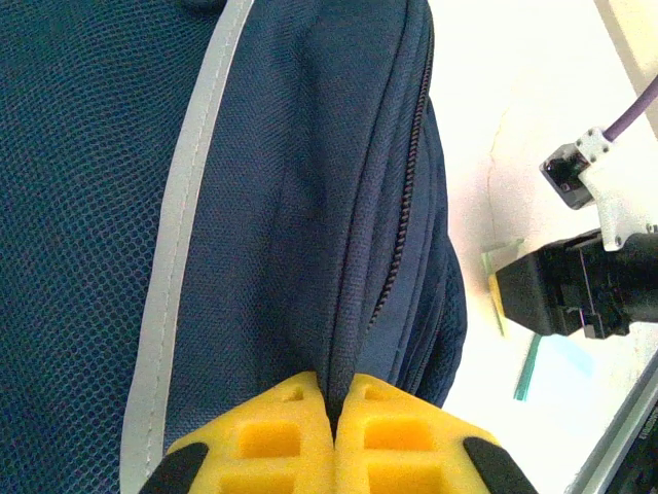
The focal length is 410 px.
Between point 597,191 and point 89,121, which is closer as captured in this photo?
point 89,121

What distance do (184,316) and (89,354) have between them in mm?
22

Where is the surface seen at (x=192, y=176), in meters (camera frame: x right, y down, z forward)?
(-0.033, -0.017, 0.097)

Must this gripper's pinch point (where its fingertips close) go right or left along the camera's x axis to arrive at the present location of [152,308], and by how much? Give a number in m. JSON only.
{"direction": "left", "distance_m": 0.042}

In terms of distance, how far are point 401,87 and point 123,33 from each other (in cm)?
8.1

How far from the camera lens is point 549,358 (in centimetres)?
36.1

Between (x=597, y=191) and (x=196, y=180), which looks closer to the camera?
(x=196, y=180)

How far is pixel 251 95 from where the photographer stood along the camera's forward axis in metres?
0.104

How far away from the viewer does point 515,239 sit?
36.2cm

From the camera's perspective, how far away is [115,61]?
0.356ft

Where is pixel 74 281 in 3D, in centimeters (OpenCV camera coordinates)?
(-5.9, 0.8, 9.3)

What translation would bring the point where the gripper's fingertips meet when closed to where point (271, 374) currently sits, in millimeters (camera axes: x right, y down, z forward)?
(-16, -4, 5)

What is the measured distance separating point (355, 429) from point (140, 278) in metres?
0.061

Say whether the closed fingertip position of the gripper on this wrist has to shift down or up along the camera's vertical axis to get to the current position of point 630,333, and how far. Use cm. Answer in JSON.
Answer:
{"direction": "down", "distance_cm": 5.7}

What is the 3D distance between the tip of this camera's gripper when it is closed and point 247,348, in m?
0.024

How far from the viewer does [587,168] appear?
25.6 cm

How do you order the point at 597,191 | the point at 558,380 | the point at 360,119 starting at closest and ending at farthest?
the point at 360,119
the point at 597,191
the point at 558,380

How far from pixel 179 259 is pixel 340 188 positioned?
42 millimetres

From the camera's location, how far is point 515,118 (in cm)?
38.2

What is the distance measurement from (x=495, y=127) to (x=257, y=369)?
0.348m

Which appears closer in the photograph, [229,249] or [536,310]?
[229,249]

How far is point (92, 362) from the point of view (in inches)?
3.52

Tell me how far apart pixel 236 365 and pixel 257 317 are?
1.3 centimetres

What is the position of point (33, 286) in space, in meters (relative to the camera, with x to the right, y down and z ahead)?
(-0.068, 0.009, 0.092)

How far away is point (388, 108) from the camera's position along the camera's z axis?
8.2cm

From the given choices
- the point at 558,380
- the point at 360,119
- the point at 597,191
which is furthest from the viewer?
the point at 558,380

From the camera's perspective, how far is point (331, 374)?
0.077 meters
